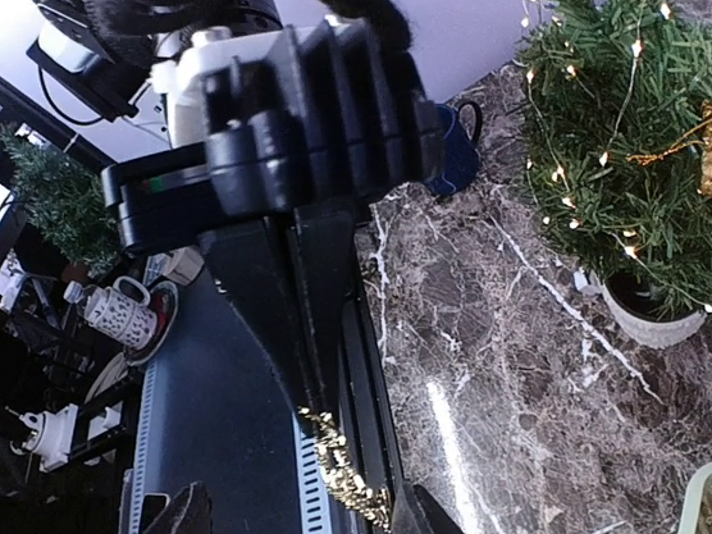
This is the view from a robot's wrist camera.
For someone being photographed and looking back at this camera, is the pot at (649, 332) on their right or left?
Left.
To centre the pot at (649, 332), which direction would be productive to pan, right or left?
Right.
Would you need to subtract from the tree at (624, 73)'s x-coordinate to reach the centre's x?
Yes.
